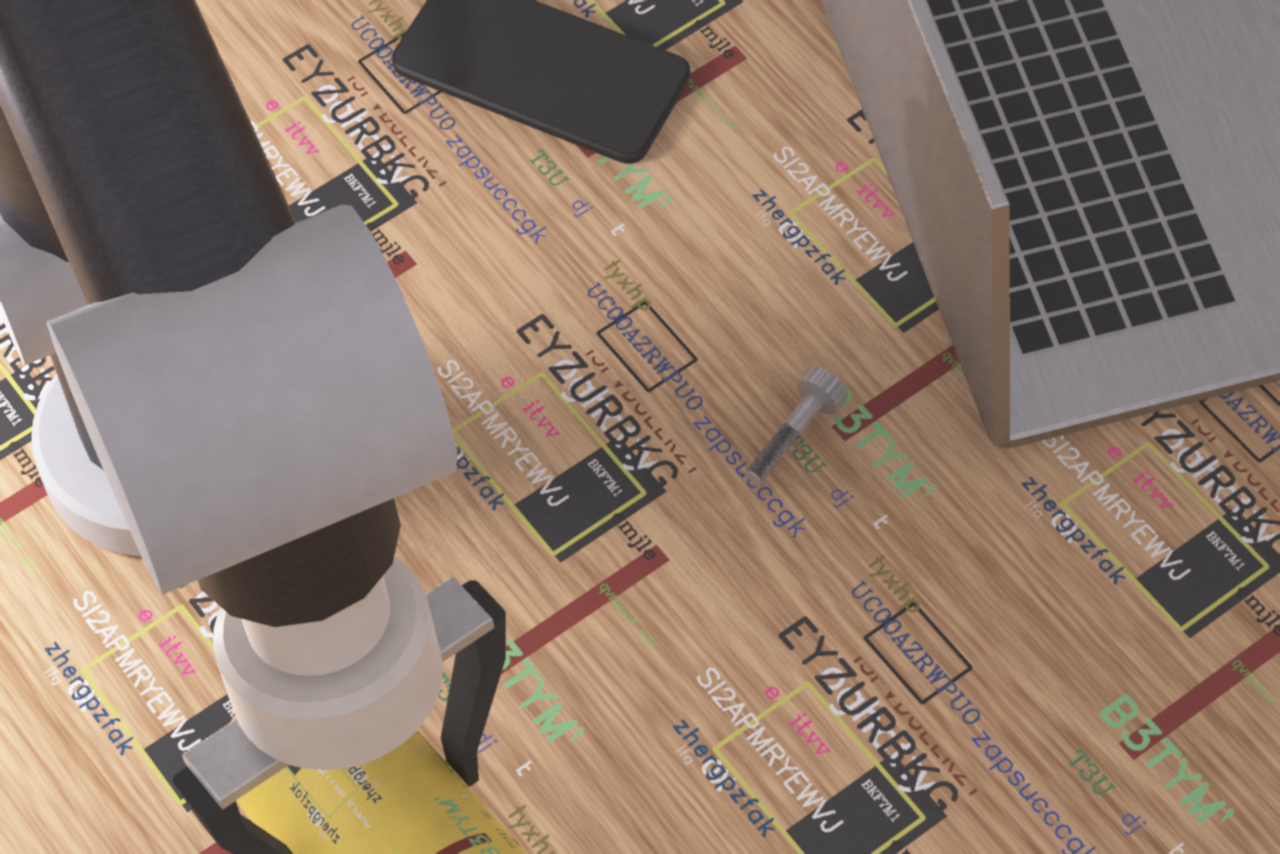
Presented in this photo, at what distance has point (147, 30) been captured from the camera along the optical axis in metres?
0.87

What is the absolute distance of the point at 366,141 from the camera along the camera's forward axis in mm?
1562

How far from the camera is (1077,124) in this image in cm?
154.5

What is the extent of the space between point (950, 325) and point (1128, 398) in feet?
0.31

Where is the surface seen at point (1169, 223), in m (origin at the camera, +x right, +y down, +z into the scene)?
(0.266, -0.102, 1.514)

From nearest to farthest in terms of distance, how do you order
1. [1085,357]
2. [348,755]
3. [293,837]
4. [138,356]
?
[138,356]
[348,755]
[293,837]
[1085,357]

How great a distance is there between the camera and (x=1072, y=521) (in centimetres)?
144.5

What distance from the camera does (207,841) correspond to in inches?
53.98

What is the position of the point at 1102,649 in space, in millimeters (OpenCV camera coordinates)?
(217, 104, 1412)

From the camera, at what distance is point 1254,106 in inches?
61.01

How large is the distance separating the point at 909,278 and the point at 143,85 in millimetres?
708

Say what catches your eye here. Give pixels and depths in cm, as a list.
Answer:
- phone [546, 71]: 157.2 cm

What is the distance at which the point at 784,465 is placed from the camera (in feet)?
4.80

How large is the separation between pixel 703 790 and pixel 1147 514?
0.26 meters

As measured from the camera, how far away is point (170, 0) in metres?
0.88

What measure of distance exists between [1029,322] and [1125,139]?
0.12m

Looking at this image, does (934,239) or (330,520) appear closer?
(330,520)

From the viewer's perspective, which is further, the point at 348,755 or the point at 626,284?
the point at 626,284
